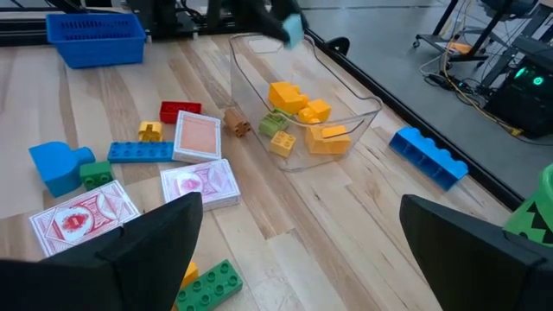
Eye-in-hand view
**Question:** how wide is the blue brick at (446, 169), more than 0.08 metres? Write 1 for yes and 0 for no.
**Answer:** 0

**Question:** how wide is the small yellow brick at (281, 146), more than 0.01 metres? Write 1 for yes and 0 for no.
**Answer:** 1

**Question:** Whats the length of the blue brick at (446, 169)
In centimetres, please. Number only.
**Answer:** 12.4

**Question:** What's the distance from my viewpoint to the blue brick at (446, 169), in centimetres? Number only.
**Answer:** 46.1

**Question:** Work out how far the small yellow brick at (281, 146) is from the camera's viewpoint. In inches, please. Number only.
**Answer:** 16.6

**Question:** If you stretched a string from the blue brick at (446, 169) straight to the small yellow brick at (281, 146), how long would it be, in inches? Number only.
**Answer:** 11.0

